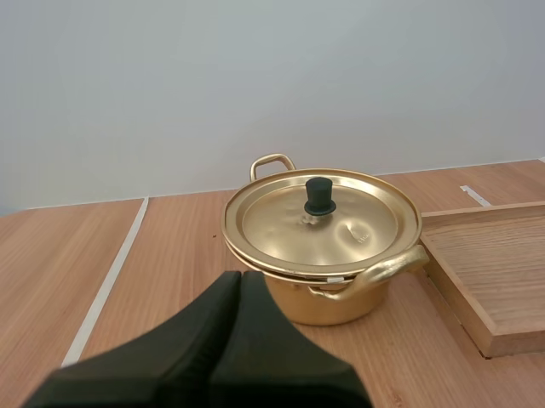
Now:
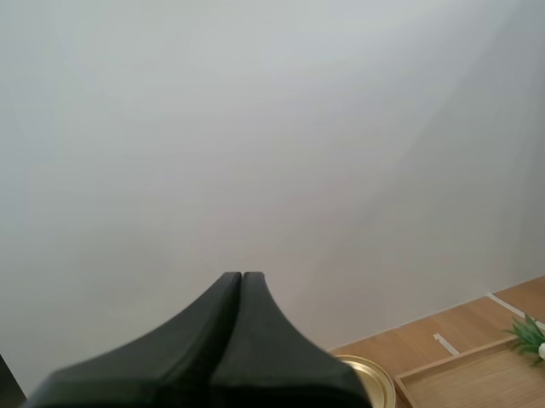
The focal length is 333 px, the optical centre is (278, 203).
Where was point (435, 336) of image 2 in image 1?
[463, 187]
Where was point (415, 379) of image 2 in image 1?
[433, 225]
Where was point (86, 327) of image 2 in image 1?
out of view
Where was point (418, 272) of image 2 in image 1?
[468, 99]
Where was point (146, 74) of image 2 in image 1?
out of view
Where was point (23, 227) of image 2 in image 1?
out of view
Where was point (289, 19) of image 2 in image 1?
out of view
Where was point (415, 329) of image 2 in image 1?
[435, 177]
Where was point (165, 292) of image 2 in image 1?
[72, 20]
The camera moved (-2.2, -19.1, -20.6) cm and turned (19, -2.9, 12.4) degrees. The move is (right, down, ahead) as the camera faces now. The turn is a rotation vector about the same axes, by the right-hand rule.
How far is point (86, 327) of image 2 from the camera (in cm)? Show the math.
In image 1: out of view, so can't triangulate
Depth ≈ 61.2 cm
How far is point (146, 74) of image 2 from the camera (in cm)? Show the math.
In image 1: out of view, so can't triangulate
Depth ≈ 53.4 cm
